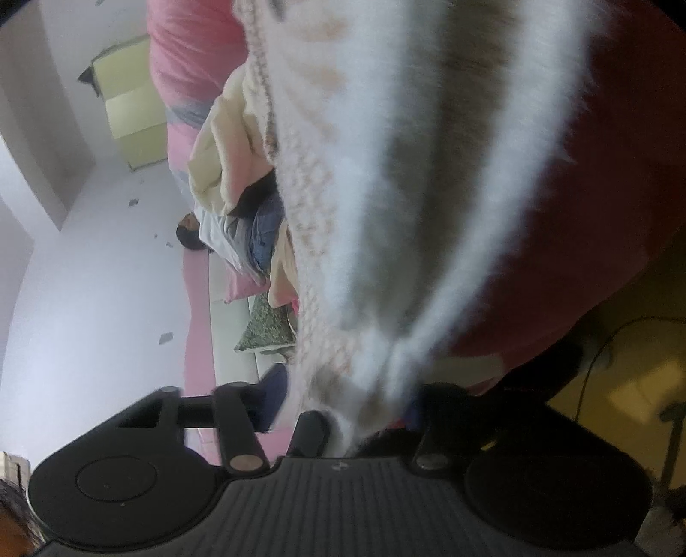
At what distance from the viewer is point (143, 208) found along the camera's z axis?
1.900m

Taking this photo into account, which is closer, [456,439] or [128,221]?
[456,439]

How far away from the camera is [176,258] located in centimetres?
166.6

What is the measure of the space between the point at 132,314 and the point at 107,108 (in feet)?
5.152

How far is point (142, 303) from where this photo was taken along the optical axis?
4.967 feet

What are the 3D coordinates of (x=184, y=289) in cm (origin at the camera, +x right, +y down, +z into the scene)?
(-82.3, -1.7, 155.4)

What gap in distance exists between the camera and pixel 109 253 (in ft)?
5.583

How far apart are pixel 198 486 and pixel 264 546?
19mm

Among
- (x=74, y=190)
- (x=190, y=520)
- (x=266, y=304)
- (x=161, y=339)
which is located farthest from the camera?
(x=74, y=190)

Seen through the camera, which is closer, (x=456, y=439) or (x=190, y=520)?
(x=190, y=520)

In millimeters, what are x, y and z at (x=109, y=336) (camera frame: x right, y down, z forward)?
(-1254, 240, 1397)

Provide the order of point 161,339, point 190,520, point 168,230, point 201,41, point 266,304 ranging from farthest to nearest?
1. point 168,230
2. point 161,339
3. point 266,304
4. point 201,41
5. point 190,520

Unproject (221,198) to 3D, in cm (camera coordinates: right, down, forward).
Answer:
(-26.0, -20.5, 64.9)

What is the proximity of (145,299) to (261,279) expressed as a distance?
108.9 centimetres

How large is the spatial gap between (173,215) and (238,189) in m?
1.547

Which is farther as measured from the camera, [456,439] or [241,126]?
[241,126]

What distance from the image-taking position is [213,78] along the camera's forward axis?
61.3 cm

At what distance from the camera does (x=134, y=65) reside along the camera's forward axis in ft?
4.660

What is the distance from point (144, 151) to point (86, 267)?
1.024m

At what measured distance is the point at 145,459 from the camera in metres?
0.051

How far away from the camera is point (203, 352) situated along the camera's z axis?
133.6 cm

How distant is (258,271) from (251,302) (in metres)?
0.586

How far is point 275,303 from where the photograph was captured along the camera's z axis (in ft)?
2.770
